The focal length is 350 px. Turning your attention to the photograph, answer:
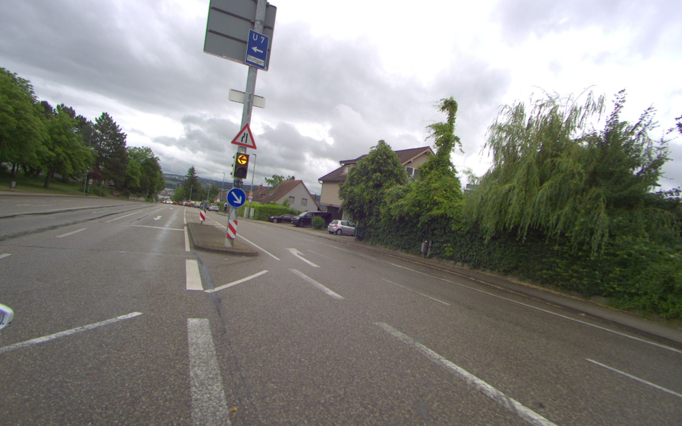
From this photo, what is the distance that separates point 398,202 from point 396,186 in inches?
212

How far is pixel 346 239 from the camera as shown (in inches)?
1178

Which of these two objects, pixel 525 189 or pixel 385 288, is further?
pixel 525 189

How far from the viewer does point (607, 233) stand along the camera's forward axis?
11196mm

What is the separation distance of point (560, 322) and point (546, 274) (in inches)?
253

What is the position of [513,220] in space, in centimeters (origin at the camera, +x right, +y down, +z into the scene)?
(637, -6, 1306)

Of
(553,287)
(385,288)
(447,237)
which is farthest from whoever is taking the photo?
(447,237)

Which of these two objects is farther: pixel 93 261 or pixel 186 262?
pixel 186 262

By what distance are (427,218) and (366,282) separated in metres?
11.4

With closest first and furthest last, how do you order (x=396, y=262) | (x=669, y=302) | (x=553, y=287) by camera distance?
1. (x=669, y=302)
2. (x=553, y=287)
3. (x=396, y=262)

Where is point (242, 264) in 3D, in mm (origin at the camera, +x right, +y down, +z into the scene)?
(-2672, 1076, 9306)

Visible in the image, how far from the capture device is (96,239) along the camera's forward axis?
1014 centimetres

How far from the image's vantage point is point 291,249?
15.6 m

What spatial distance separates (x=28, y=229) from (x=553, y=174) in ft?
57.5

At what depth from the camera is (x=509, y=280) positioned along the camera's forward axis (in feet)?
49.9

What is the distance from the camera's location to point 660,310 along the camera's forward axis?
988 cm

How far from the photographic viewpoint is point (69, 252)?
7.69m

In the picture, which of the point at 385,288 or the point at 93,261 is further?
the point at 385,288

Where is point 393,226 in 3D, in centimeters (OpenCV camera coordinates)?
(334, 23, 2316)

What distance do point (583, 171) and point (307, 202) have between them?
48846mm

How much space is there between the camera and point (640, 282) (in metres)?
10.3

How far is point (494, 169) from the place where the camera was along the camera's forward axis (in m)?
14.0

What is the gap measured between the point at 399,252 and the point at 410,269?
8.49 m
